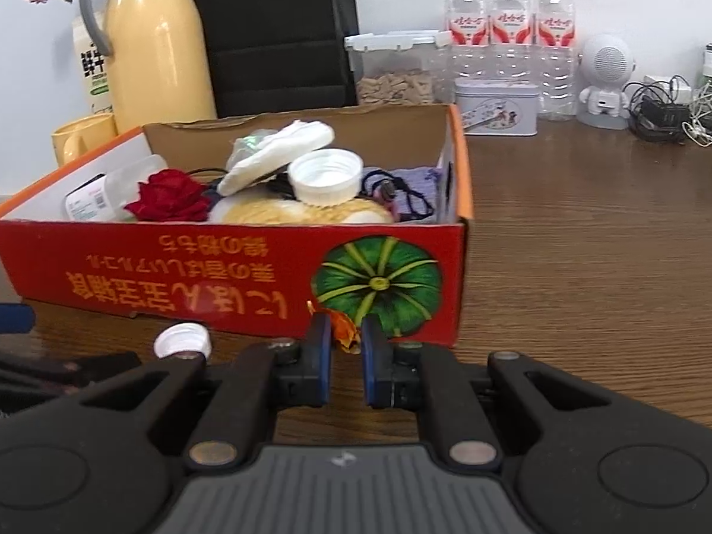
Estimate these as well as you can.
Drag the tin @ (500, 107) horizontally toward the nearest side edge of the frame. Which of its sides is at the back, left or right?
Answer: left
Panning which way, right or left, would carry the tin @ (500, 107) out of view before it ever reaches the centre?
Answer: left
